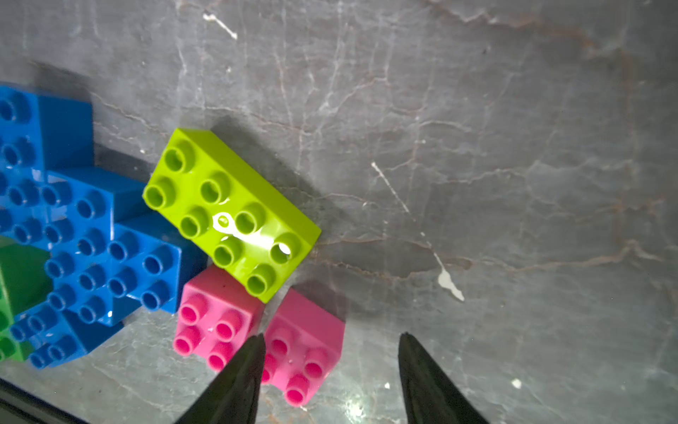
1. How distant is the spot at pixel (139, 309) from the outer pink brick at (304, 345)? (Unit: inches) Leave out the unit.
4.1
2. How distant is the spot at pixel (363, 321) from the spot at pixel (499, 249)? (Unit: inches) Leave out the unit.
2.5
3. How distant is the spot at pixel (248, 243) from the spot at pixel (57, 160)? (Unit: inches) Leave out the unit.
3.6
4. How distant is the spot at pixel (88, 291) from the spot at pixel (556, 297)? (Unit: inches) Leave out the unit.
7.8
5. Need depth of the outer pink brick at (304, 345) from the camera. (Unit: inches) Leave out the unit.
3.9
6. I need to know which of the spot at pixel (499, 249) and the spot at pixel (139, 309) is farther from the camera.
spot at pixel (139, 309)
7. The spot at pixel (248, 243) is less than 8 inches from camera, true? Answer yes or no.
Yes
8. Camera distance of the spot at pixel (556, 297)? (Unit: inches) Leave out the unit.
3.8
